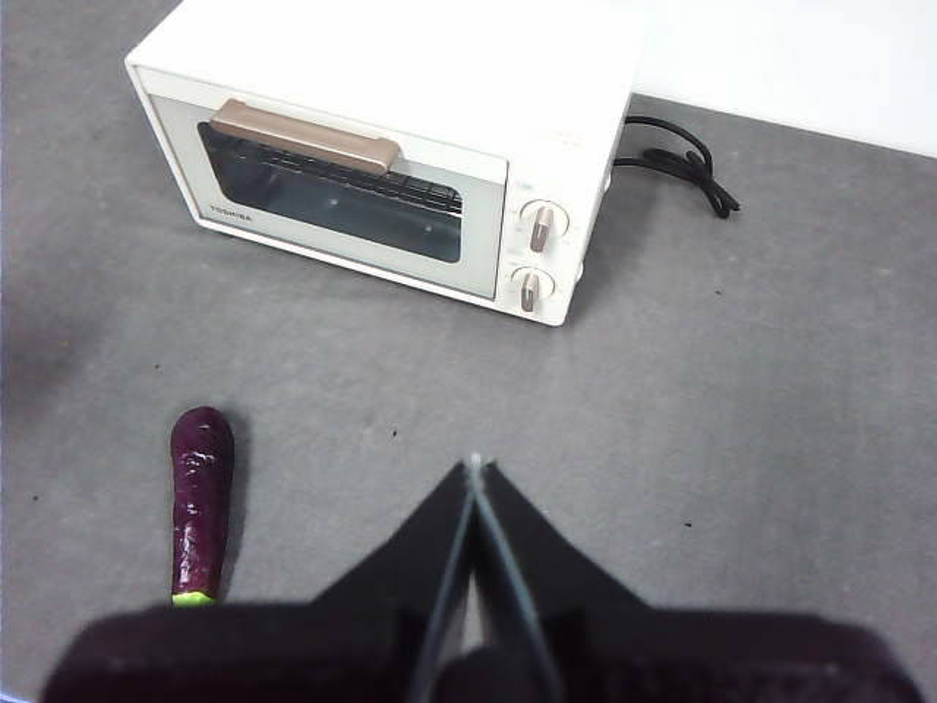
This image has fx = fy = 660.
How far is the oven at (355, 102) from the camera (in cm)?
48.5
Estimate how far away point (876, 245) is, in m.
0.708
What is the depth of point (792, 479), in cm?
55.6
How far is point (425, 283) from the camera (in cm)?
60.5
